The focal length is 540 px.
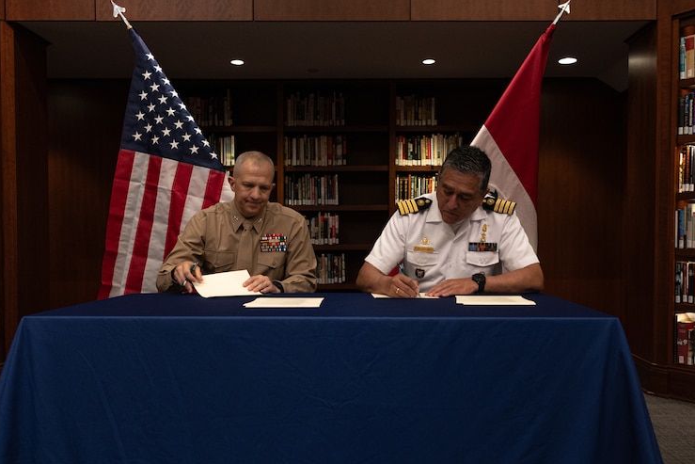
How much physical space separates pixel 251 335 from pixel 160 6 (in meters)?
2.78

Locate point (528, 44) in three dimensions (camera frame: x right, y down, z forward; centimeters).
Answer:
(128, -133, 391)

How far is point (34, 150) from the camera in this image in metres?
3.62

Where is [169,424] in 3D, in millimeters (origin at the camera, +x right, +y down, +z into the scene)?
(-443, 478, 1337)

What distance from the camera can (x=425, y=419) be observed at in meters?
1.32

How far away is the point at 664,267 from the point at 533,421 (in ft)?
8.31

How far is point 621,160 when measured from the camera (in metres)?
4.94

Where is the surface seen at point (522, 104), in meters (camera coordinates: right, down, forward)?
(0.99, -0.72, 3.11)

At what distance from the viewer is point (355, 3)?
134 inches

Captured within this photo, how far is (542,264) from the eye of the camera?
16.1 ft

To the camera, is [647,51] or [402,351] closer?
[402,351]

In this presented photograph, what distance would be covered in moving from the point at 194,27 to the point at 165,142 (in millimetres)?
954

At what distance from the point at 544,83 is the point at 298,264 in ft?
11.3

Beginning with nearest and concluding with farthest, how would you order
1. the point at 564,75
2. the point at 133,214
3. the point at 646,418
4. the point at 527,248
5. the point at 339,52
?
the point at 646,418
the point at 527,248
the point at 133,214
the point at 339,52
the point at 564,75

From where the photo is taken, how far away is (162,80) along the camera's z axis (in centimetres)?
303

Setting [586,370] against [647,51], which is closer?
[586,370]

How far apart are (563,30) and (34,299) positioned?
3932mm

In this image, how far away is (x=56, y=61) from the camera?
4.32m

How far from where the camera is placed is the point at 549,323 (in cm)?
134

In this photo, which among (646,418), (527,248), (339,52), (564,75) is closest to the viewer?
(646,418)

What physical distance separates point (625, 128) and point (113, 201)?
428 centimetres

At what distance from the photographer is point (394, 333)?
1.34 m

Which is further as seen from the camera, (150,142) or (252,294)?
(150,142)
